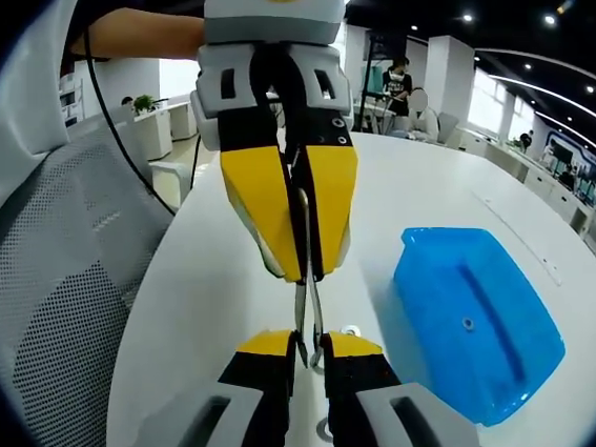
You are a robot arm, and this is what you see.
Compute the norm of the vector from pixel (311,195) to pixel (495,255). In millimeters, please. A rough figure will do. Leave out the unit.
219
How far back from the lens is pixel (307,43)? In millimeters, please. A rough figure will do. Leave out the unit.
101
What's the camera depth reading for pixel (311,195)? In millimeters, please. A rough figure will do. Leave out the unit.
77
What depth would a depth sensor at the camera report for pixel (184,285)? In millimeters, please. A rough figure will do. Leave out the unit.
179
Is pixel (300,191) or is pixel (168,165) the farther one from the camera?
pixel (168,165)
